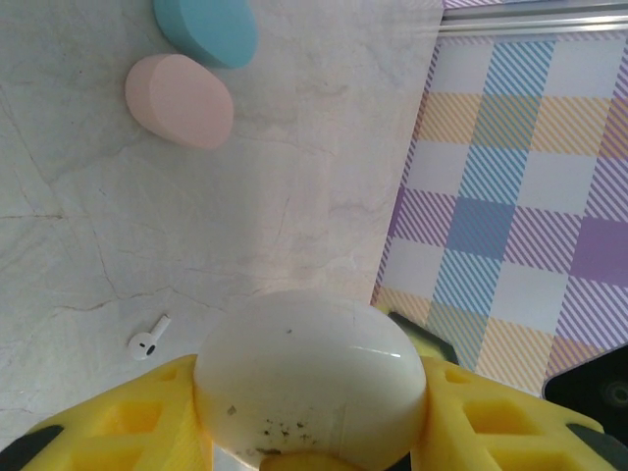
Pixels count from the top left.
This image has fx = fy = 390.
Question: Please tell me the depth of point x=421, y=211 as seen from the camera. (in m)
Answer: 0.656 m

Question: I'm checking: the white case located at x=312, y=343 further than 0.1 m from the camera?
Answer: no

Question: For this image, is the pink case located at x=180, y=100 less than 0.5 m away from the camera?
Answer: yes

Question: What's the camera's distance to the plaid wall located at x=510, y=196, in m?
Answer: 0.597 m

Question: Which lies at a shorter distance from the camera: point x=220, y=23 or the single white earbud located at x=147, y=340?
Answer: point x=220, y=23

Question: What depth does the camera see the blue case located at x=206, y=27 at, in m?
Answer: 0.198 m

